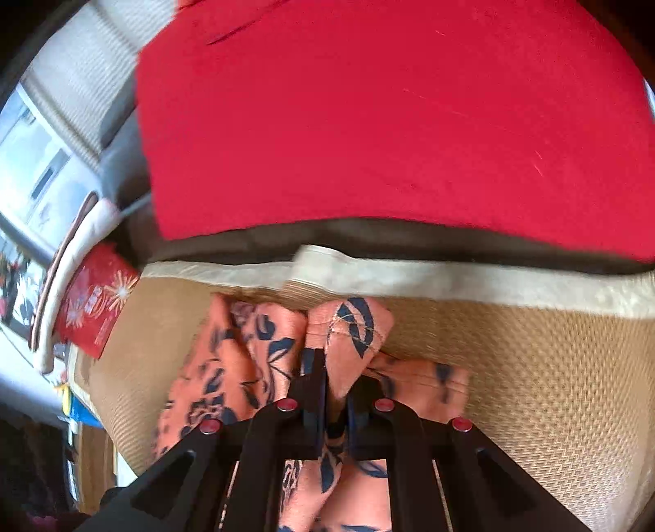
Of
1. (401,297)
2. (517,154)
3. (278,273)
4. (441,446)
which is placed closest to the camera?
(441,446)

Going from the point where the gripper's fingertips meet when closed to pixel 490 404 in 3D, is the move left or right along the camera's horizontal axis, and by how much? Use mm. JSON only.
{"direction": "right", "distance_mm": 133}

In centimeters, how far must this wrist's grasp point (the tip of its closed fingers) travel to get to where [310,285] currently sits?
16.3

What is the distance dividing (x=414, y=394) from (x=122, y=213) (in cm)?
77.0

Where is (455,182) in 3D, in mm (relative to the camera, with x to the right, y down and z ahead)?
(110, -88, 184)

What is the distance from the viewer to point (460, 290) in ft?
0.738

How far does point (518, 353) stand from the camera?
0.168 m

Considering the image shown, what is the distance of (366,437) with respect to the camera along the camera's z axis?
7.1 centimetres

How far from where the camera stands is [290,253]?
349mm

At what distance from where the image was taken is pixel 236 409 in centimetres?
17.5

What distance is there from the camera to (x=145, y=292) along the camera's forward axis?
18.42 inches

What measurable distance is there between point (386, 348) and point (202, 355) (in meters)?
0.185

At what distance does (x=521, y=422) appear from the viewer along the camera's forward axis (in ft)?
0.449

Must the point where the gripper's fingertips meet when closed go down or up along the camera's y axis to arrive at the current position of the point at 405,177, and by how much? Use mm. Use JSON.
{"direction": "up", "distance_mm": 131}

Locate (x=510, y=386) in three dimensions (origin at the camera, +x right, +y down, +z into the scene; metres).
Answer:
(0.154, 0.087, 0.158)

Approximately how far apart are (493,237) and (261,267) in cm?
31.3

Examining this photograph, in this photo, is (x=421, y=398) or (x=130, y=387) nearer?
(x=421, y=398)

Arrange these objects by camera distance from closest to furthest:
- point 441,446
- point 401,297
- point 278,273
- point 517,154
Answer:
point 441,446
point 517,154
point 401,297
point 278,273

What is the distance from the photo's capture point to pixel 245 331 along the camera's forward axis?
0.214m

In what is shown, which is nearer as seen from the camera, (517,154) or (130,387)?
(517,154)

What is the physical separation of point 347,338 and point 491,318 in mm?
164

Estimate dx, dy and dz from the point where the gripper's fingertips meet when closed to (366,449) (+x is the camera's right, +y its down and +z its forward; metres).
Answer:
(0.011, 0.017, -0.061)

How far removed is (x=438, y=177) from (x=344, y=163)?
8.8 centimetres

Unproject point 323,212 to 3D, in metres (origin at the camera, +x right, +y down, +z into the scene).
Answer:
(-0.006, -0.075, 0.254)

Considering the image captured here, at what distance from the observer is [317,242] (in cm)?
31.4

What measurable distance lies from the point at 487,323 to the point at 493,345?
0.022m

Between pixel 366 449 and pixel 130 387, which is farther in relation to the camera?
pixel 130 387
